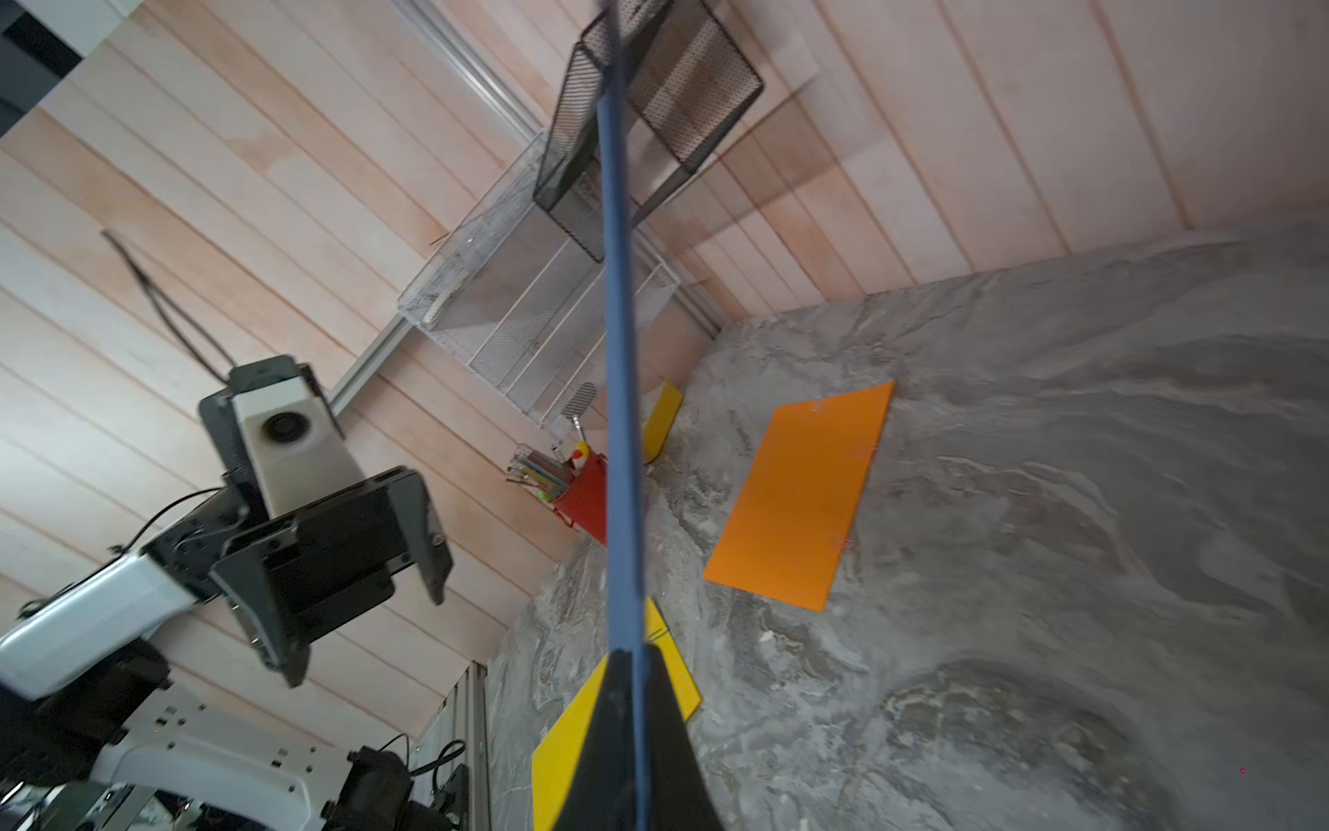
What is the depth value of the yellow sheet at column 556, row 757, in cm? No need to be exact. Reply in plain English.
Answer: That's 49 cm.
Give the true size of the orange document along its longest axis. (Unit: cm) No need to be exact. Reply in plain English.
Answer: Somewhere around 21 cm.
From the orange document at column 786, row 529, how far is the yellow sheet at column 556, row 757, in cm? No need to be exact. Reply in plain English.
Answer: Straight line: 33 cm.
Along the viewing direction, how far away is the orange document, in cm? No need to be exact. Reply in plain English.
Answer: Around 43 cm.
